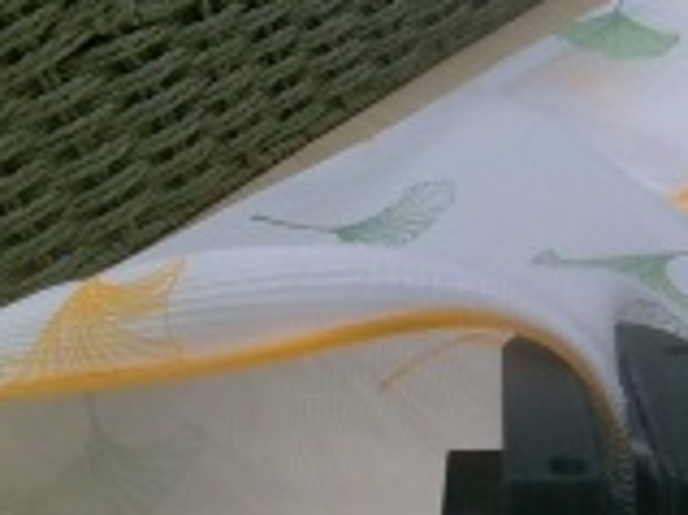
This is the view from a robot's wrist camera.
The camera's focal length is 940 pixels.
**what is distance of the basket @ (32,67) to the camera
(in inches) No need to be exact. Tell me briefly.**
The camera is 12 in from the basket @ (32,67).

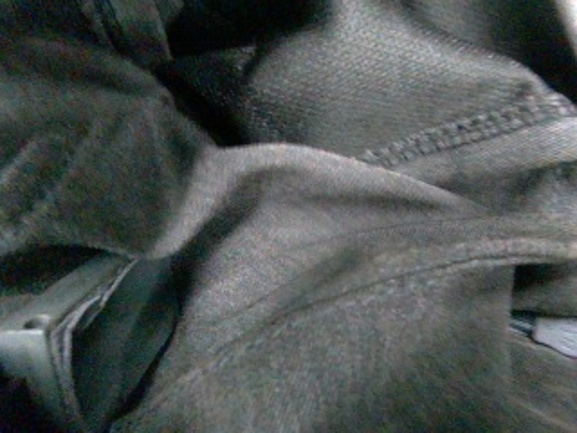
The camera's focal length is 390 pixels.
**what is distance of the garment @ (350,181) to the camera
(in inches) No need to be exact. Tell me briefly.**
The camera is 3 in from the garment @ (350,181).

